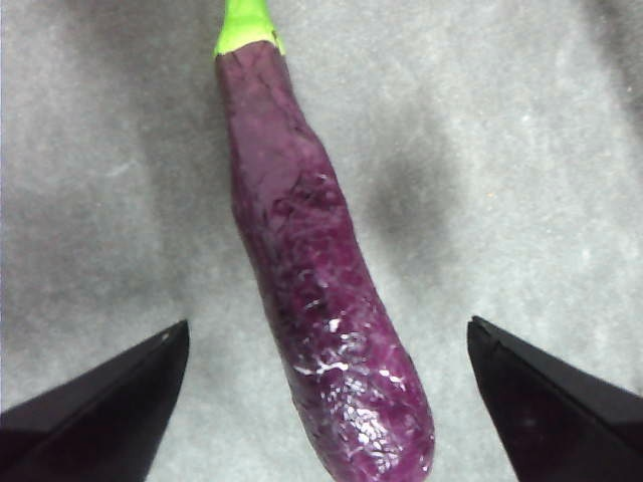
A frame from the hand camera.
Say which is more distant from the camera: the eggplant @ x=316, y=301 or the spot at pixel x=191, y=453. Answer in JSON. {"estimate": "spot at pixel x=191, y=453"}
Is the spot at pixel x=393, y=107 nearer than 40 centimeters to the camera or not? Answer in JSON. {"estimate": true}
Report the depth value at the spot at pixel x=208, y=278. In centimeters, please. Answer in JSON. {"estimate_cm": 16}
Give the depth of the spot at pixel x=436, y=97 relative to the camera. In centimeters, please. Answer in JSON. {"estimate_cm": 18}
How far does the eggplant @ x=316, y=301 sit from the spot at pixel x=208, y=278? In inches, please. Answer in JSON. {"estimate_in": 2}
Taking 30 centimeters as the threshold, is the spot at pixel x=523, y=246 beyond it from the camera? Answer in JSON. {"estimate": false}
